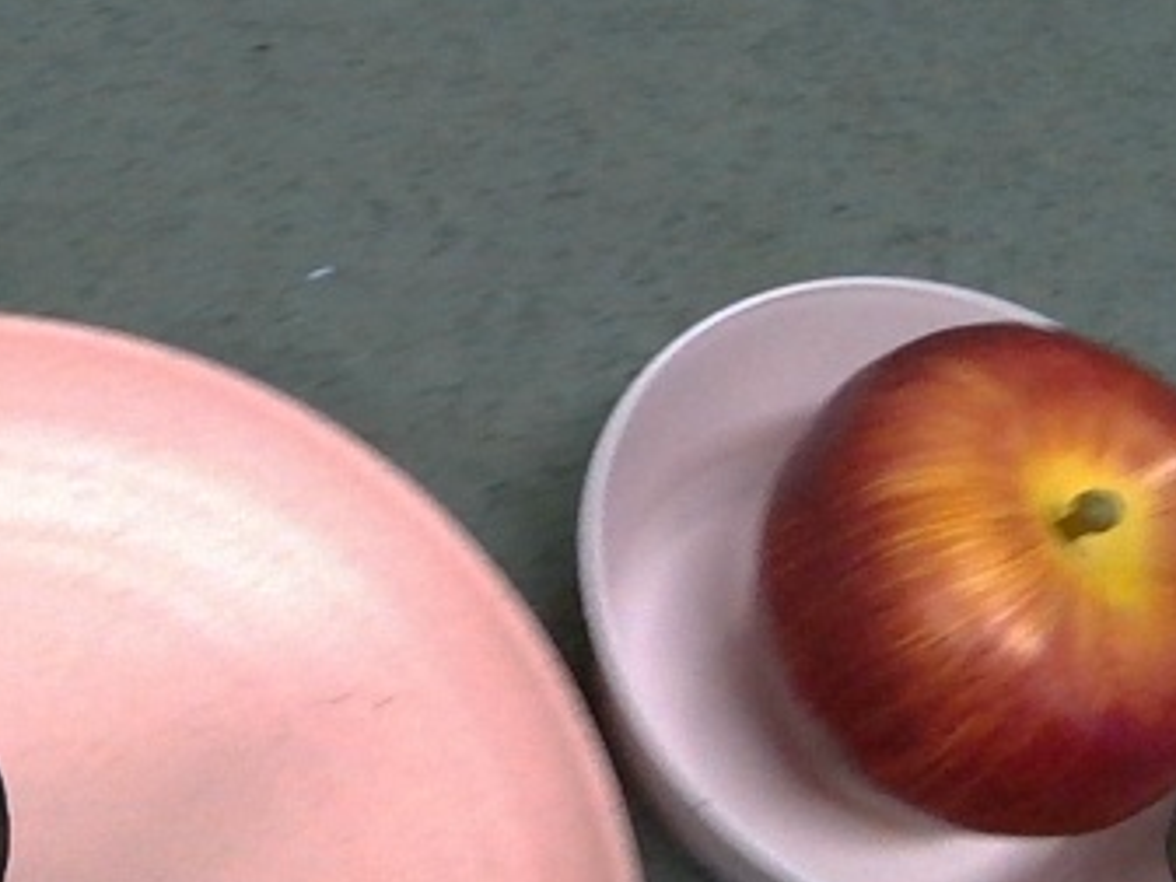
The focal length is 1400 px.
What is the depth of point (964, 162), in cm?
33.7
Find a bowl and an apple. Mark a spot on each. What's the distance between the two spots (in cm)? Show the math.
Bowl: at (663, 593), depth ≈ 25.1 cm
Apple: at (1020, 554), depth ≈ 19.3 cm
Difference in the image plane ≈ 4.1 cm
Depth difference = 25.1 − 19.3 = 5.8 cm
Distance = √(difference in the image plane² + depth difference²) = √(4.1² + 5.8²) = 7.1 cm
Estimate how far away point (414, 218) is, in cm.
30.7
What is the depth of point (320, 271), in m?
0.297
